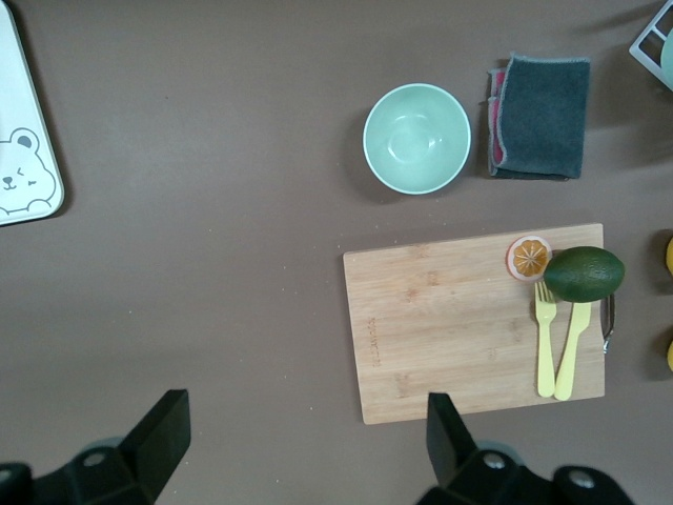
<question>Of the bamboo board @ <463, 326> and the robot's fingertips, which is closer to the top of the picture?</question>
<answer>The bamboo board @ <463, 326>.</answer>
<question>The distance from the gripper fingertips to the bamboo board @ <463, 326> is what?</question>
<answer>0.406 meters.</answer>
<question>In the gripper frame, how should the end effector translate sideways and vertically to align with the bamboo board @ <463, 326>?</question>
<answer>0.176 meters right, 0.077 meters down.</answer>
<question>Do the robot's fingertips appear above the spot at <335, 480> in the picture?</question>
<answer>Yes.</answer>
